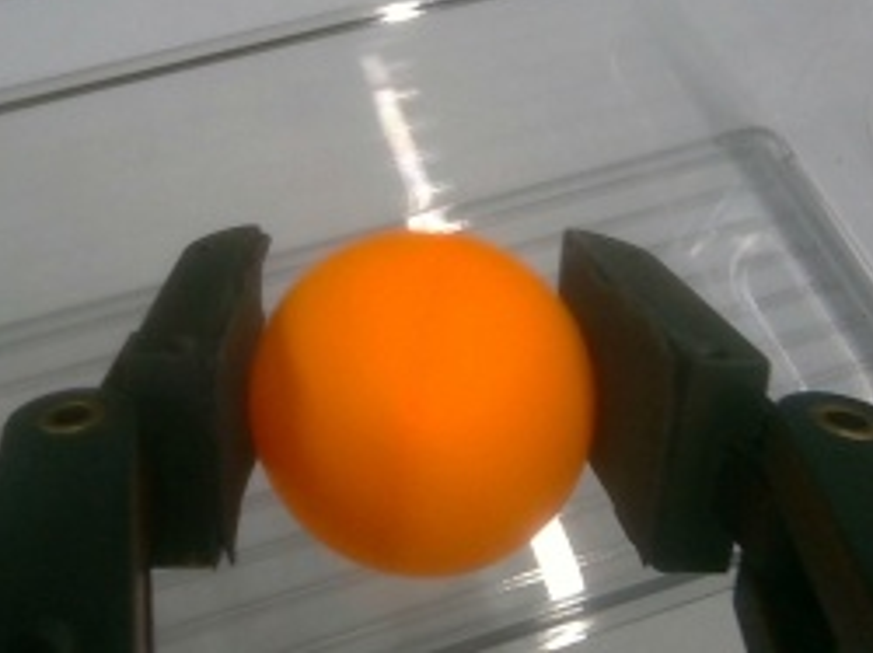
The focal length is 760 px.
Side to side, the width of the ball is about 1.5 inches.
